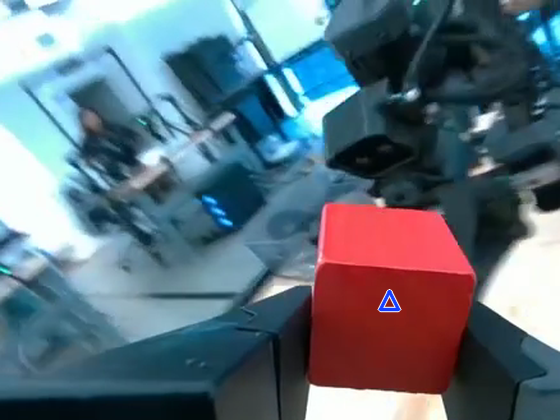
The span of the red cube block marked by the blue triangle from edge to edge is 31 mm.
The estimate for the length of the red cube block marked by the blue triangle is 44 mm.
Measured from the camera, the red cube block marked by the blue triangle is 80 mm away.
